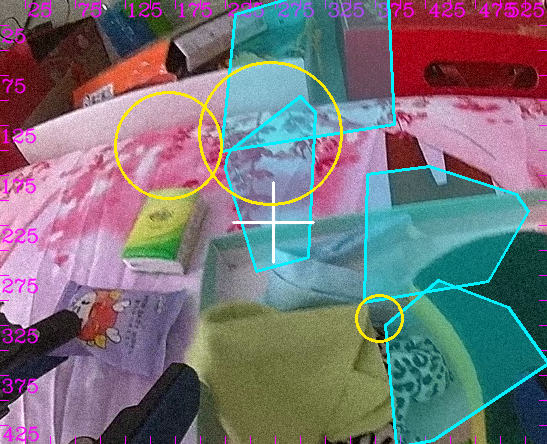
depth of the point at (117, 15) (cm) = 53.6
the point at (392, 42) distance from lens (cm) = 37.0
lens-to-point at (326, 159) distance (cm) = 29.8
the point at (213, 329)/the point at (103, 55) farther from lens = point at (103, 55)
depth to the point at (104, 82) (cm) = 42.7
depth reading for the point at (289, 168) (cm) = 29.9
